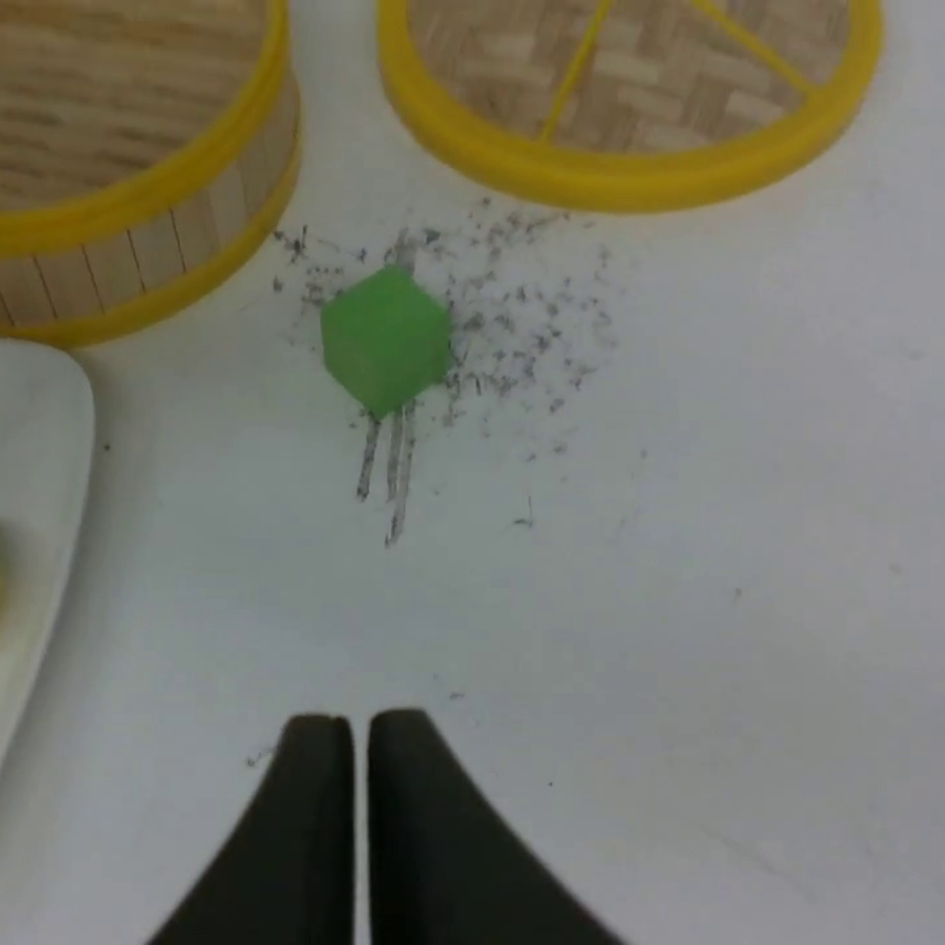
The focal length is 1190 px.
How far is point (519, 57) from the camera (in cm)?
50.3
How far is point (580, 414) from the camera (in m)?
0.44
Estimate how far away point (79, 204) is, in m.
0.42
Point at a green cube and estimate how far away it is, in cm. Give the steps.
Position in the image: (381, 319)
Opposite edges: (332, 375), (440, 305)
Size in pixels = sqrt((440 - 332)**2 + (375 - 305)**2) = 129 px
Real size ~ 4.8 cm
Distance = focal length * real size / size in pixels = 1190 * 4.8 / 129 = 44.3 cm
